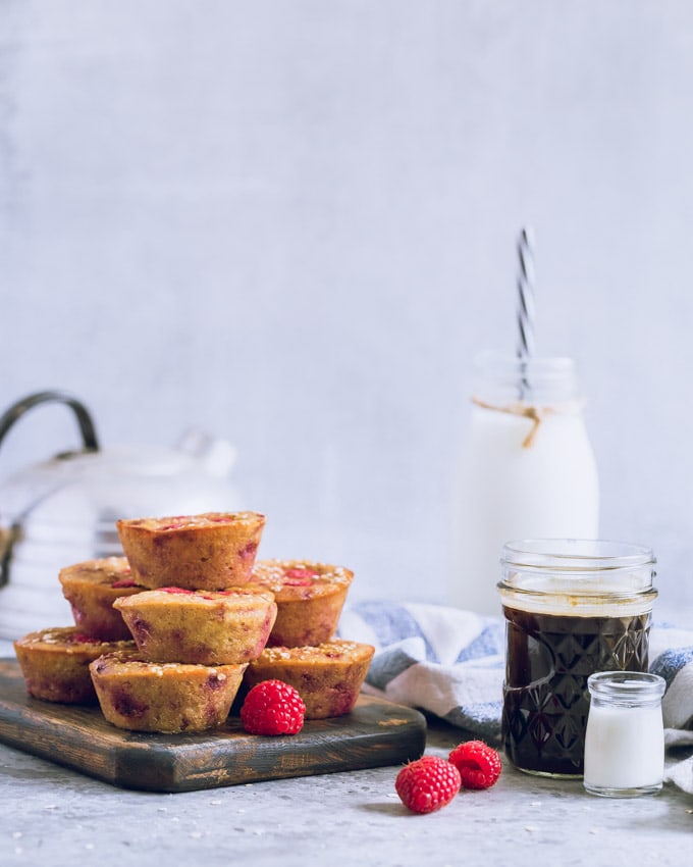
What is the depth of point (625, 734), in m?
1.101
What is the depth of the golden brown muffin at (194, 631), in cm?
113.4
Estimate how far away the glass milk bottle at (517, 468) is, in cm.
144.1
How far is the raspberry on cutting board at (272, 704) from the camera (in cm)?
112.4
